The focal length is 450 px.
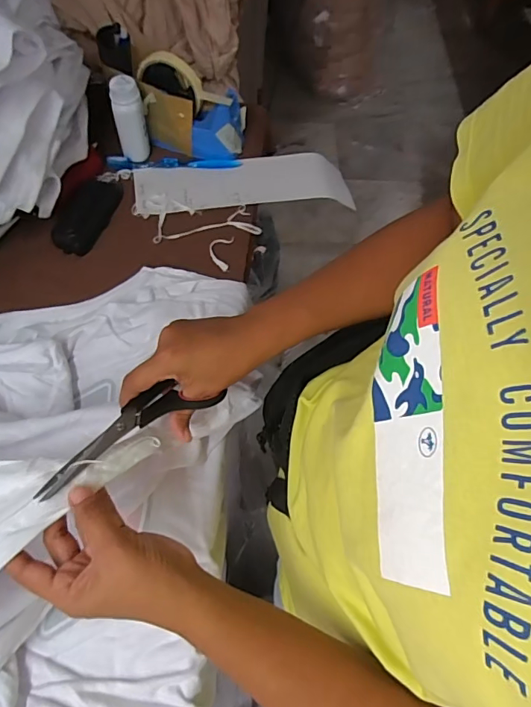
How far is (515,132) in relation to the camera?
289 mm

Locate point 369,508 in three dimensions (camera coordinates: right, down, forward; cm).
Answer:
(5.1, 7.9, 22.9)

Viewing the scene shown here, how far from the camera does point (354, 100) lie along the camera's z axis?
1831 millimetres

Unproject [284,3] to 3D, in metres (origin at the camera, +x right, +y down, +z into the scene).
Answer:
(0.054, -1.117, 1.507)

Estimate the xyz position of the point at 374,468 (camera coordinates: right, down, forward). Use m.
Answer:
(0.055, 0.060, 0.234)

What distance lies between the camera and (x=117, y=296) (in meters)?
0.526

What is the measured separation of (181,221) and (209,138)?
0.121m

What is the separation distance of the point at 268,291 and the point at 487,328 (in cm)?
106.0

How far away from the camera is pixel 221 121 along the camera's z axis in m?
0.600

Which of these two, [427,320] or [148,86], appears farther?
[148,86]

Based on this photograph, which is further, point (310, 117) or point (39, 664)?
point (310, 117)

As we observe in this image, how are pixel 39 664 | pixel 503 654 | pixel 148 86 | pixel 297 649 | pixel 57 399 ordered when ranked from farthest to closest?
pixel 148 86, pixel 57 399, pixel 39 664, pixel 297 649, pixel 503 654

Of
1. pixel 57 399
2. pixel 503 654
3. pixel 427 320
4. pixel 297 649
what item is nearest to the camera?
pixel 503 654

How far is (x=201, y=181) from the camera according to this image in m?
0.624

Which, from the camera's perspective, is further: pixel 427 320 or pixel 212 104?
pixel 212 104

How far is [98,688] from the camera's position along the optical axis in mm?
365

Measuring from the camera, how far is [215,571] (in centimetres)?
42.3

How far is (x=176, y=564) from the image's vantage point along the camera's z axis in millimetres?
298

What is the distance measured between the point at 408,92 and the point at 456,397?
203.2 centimetres

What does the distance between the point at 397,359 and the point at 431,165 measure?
1.742m

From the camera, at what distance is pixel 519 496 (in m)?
0.171

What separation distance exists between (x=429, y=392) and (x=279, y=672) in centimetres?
20.1

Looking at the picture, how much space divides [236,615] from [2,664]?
217mm
